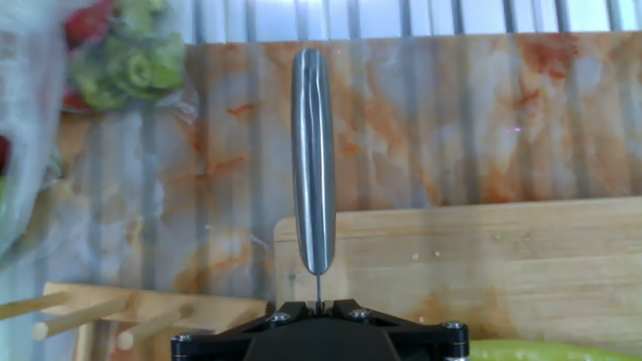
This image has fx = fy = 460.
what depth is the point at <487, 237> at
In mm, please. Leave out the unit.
317
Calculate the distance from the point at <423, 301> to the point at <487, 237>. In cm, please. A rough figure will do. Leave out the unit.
6
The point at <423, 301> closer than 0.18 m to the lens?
no
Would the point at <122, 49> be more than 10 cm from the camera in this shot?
yes
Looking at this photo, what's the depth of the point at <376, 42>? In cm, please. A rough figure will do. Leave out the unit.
36
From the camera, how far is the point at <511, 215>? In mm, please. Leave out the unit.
319
